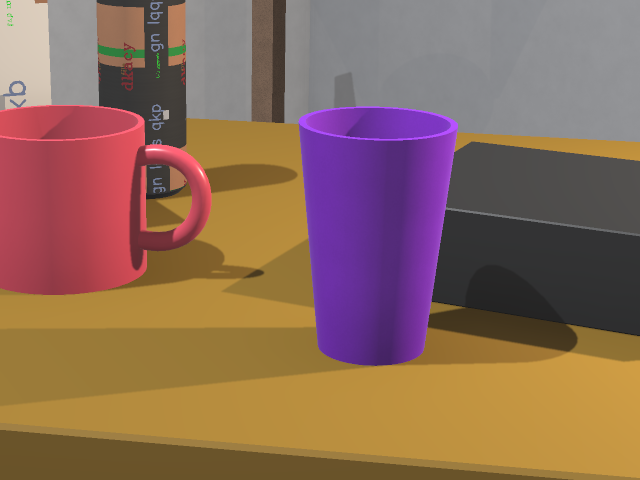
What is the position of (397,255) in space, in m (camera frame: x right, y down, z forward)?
(0.032, 0.006, 0.580)

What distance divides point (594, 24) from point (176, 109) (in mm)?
2968

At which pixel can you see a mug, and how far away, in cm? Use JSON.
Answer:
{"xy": [83, 199], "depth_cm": 66.8}

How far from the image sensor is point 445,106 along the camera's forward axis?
4101mm

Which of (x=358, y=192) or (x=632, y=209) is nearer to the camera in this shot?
(x=358, y=192)

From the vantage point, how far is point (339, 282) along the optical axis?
58.9 cm

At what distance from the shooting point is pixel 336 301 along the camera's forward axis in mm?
593

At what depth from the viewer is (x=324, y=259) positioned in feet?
1.938

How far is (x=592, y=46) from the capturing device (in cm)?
367.1

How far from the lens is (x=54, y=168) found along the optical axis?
0.660 metres

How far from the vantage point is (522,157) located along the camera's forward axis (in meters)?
0.764

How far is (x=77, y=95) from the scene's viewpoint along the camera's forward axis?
3936mm

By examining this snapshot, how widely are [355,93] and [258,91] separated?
94.8 cm

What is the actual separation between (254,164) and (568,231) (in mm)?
341

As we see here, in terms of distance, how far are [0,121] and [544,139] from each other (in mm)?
455

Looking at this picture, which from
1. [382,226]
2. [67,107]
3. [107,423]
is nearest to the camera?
[107,423]

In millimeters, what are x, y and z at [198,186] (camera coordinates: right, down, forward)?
(-60, -26, 685)

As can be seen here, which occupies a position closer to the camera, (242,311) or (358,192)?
(358,192)
